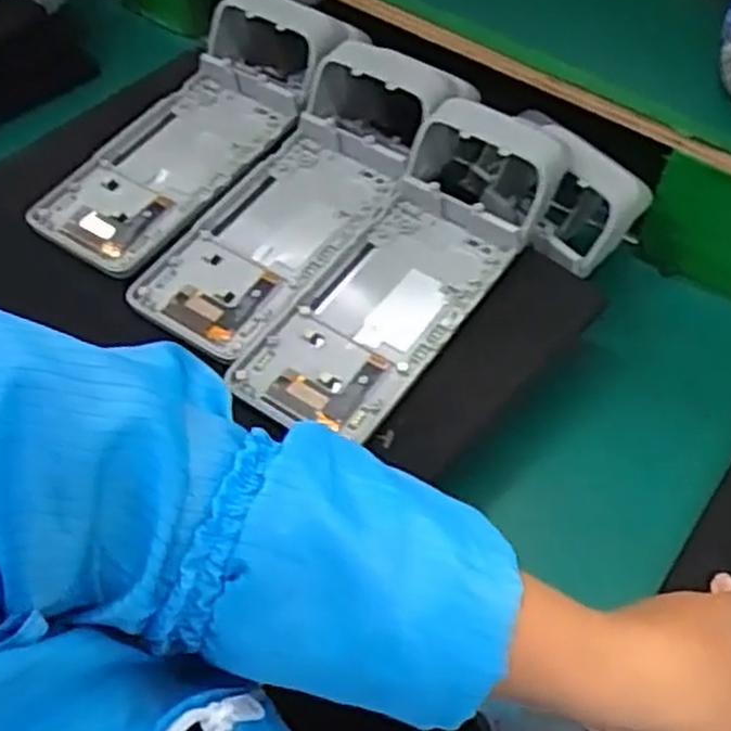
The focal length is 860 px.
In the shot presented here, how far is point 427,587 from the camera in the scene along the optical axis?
284 mm

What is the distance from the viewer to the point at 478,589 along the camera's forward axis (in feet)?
0.950

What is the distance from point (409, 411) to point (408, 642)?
15.8 centimetres

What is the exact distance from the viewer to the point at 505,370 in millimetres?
432

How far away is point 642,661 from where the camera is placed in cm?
30.0

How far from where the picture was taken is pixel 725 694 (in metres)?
0.308

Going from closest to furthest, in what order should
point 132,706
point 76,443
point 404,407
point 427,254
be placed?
point 76,443 → point 132,706 → point 404,407 → point 427,254

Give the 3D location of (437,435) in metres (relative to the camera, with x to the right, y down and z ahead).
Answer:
(0.035, 0.034, 0.413)

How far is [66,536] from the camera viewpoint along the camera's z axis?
26.8cm

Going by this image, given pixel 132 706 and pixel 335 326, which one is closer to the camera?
pixel 132 706

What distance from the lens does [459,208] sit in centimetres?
47.7

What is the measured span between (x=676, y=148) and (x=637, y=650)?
0.294m

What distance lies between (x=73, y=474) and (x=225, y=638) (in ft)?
0.242

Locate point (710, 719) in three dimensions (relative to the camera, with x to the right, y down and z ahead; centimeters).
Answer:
(12.3, 12.6, 30.3)

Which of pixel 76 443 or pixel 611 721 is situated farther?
pixel 611 721

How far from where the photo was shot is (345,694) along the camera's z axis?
0.969 ft

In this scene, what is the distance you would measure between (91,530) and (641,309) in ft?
1.177

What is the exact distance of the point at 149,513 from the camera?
269 mm

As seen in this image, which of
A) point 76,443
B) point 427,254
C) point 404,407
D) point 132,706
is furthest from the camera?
point 427,254

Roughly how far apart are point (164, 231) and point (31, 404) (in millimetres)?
250

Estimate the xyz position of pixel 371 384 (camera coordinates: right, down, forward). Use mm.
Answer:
(3, 9, 428)

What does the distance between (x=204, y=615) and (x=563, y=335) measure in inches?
9.51

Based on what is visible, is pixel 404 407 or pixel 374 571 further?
pixel 404 407
